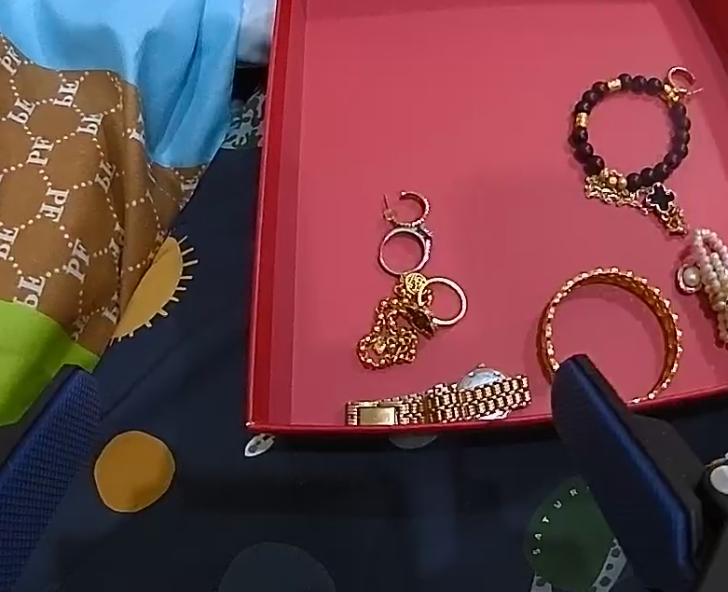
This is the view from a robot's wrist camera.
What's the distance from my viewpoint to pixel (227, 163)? 294 millimetres
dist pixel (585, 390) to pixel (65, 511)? 202 millimetres
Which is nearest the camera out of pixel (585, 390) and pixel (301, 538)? pixel (585, 390)
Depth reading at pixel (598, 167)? 233 millimetres
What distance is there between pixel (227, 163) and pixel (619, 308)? 207 millimetres
